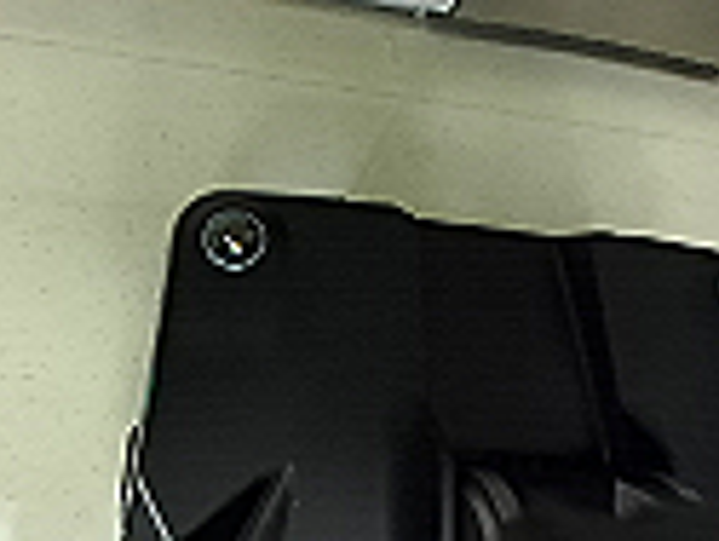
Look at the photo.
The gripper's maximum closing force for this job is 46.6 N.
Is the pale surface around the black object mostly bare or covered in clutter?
Mostly bare
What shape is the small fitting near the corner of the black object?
It is round.
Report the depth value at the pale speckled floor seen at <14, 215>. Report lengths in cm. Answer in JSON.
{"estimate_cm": 70.7}
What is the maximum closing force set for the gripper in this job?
The maximum closing force is 46.6 N.
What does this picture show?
A blurry close view of a black object with a small round fitting near its corner, set against a pale, faintly speckled surface.
